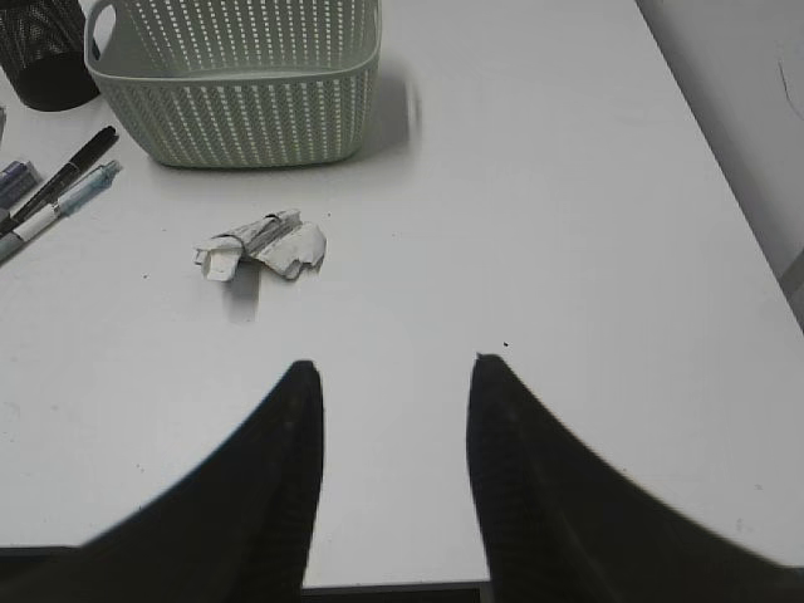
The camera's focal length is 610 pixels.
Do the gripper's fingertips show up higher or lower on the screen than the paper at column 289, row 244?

In the photo, the gripper's fingertips appear lower than the paper at column 289, row 244.

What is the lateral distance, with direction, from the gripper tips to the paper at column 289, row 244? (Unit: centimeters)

Should be 7.0 centimeters left.

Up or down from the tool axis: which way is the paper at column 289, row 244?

Move down.

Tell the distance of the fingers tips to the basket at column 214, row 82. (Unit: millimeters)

353 millimeters, roughly.

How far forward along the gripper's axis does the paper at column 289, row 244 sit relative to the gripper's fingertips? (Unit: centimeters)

About 30.3 centimeters, forward only.

